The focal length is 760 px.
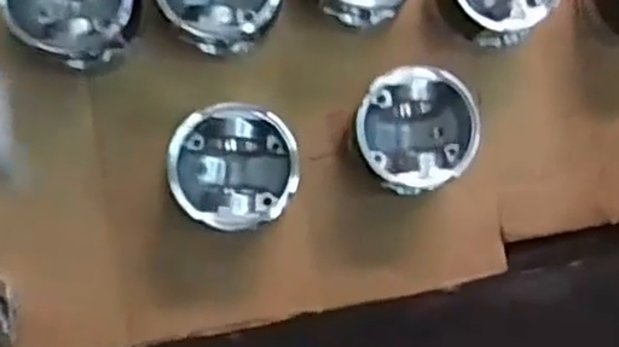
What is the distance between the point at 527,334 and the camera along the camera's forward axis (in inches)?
31.72

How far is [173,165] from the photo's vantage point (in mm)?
681

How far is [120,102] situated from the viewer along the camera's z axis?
0.776 metres

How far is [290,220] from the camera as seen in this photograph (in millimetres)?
774

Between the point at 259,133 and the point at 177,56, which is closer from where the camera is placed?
the point at 259,133

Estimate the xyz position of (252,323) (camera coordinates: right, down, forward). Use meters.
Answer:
(-0.057, 0.150, 0.772)

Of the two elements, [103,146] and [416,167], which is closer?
[416,167]

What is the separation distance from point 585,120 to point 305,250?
333 millimetres

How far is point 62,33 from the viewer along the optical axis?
0.691 metres

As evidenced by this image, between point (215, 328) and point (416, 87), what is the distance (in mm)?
310

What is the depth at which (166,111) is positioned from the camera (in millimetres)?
788

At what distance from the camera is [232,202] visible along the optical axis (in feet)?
2.267

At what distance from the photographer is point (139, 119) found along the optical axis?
2.564 ft

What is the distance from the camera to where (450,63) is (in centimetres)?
79.6

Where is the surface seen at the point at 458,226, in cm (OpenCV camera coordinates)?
(15.1, 5.4, 76.2)

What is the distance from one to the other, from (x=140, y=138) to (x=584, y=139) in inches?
18.34

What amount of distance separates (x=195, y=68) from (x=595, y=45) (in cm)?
42.4

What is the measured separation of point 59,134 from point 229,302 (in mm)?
235

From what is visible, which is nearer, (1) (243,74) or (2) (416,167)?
(2) (416,167)

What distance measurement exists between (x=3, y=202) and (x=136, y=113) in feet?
0.501

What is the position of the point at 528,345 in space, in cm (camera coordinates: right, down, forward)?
(23.4, 18.3, 80.2)
